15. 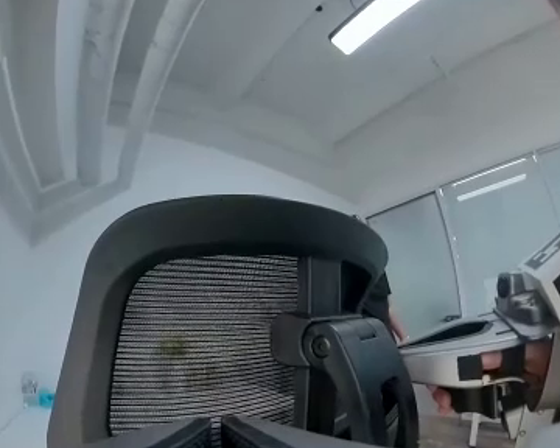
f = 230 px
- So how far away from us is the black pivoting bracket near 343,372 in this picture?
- Approximately 11 cm
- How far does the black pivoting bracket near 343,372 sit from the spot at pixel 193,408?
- Approximately 9 cm
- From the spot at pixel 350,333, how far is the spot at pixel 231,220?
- Approximately 9 cm
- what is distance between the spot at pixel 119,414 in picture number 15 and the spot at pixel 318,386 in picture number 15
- Approximately 13 cm
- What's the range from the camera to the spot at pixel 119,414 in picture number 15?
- Approximately 8 cm
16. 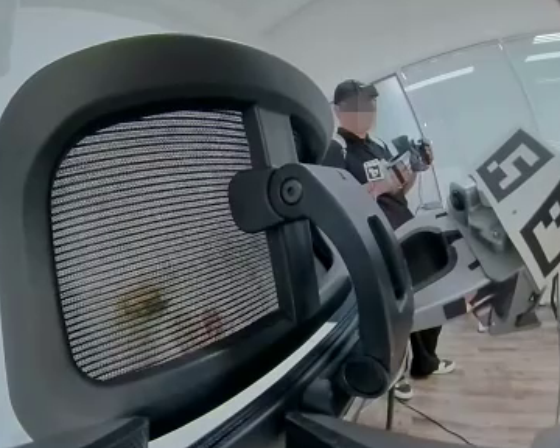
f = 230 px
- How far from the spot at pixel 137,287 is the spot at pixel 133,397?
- Approximately 5 cm
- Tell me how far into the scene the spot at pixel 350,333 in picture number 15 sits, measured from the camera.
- Approximately 13 cm
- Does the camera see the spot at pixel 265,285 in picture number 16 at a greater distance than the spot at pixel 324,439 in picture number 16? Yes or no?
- Yes
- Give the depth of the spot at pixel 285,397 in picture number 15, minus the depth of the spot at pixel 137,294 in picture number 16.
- 6 cm
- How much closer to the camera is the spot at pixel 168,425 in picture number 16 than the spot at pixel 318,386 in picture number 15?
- 7 cm
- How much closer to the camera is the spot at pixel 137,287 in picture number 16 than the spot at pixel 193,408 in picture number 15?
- 3 cm
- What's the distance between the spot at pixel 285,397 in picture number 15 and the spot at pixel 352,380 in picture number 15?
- Approximately 6 cm
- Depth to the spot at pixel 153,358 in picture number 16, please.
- Approximately 7 cm
